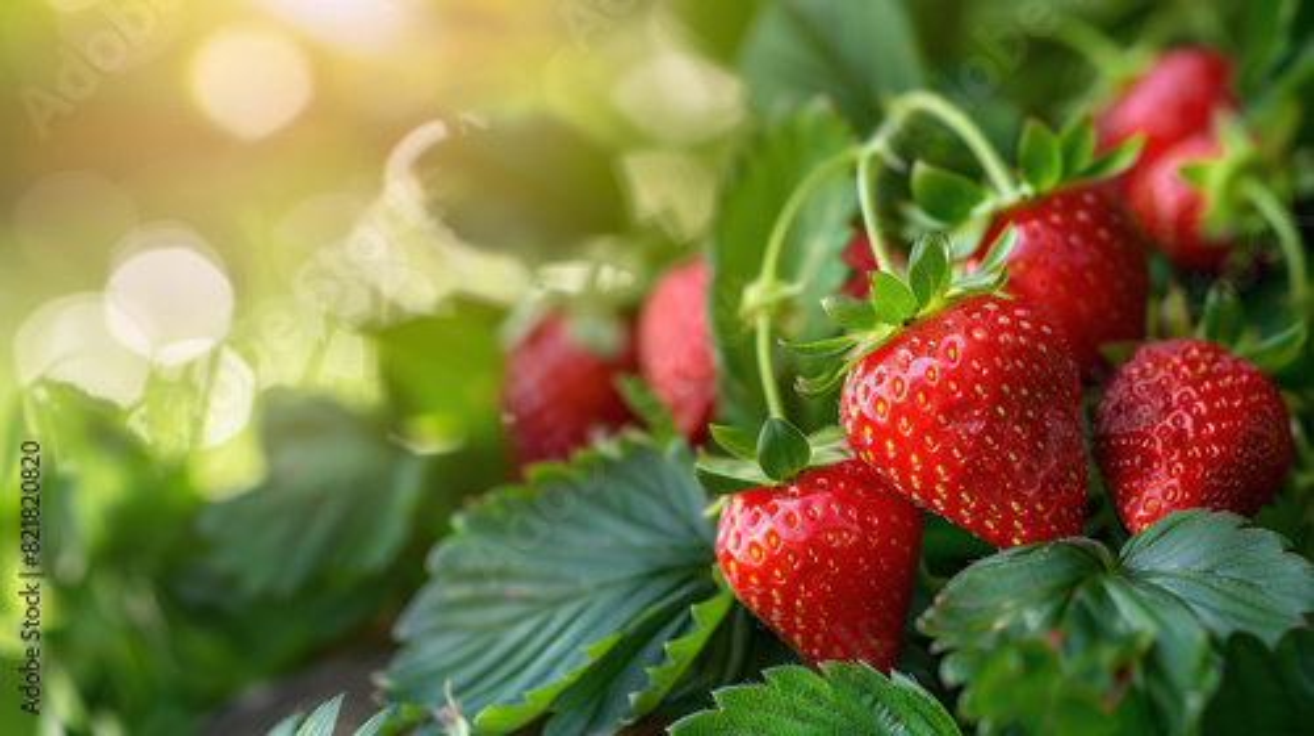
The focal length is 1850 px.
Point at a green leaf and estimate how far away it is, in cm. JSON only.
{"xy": [794, 266], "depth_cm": 28.6}
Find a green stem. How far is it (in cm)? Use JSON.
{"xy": [771, 264], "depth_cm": 27.6}
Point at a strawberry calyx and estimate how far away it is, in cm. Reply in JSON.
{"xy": [902, 303], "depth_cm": 23.4}
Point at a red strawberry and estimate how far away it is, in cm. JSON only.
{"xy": [976, 419], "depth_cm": 23.1}
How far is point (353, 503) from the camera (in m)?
0.352
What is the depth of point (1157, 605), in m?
0.213
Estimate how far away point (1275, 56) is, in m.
0.328
